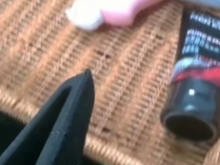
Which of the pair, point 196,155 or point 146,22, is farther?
point 146,22

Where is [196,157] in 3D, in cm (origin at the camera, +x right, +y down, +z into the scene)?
(6.9, 5.9, 23.8)

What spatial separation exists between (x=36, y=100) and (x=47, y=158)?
7.34 inches

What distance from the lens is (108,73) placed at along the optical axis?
0.912ft

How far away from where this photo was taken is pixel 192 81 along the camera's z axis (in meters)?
0.22

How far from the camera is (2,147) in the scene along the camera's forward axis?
269 mm

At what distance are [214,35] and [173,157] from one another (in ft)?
0.36

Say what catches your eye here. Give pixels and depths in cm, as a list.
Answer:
- black tube (203,67): 22.6 cm

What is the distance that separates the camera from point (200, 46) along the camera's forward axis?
24.4 cm

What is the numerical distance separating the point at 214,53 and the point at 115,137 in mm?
105

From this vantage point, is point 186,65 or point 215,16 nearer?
point 186,65

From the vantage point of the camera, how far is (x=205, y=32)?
26.0 cm

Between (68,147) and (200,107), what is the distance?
128 millimetres

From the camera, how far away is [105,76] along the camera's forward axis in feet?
0.91

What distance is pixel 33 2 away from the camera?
12.48 inches

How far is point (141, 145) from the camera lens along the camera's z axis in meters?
0.25

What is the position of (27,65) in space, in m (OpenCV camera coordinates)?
(-0.070, -0.015, 0.290)

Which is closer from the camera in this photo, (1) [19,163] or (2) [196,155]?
(1) [19,163]
